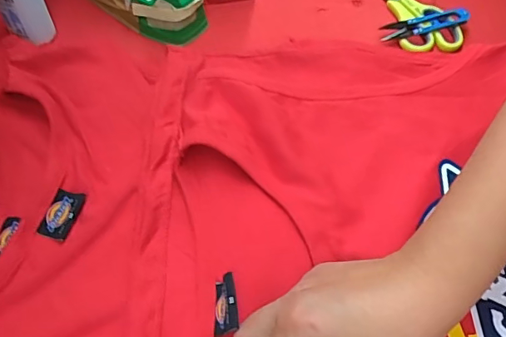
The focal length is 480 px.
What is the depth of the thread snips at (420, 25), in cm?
53.2
